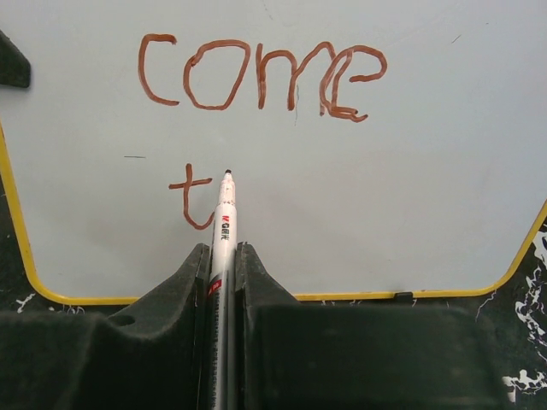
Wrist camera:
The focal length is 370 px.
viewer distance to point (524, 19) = 19.9 centimetres
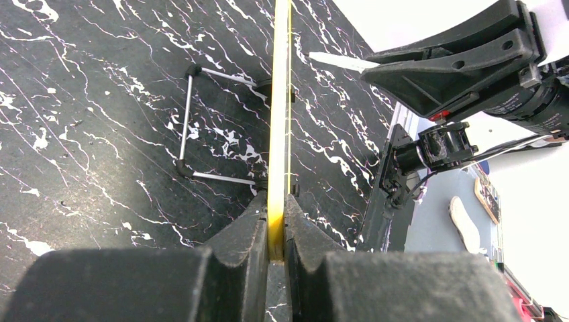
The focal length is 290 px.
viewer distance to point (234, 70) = 43.4 centimetres
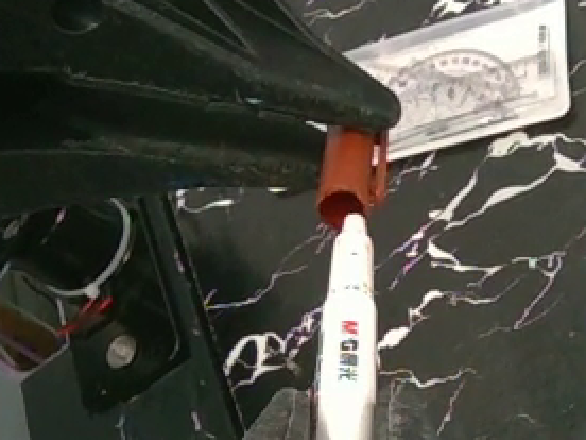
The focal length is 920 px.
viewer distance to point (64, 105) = 19.0 centimetres
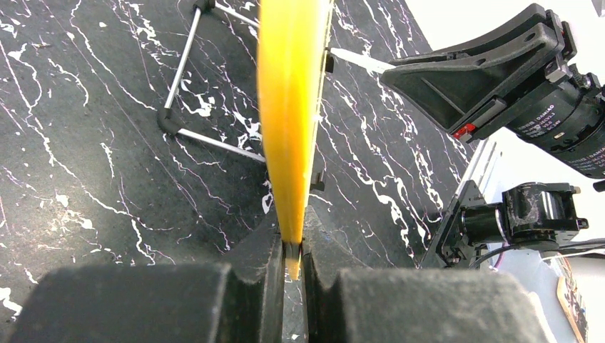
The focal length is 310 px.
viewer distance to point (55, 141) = 21.1 centimetres
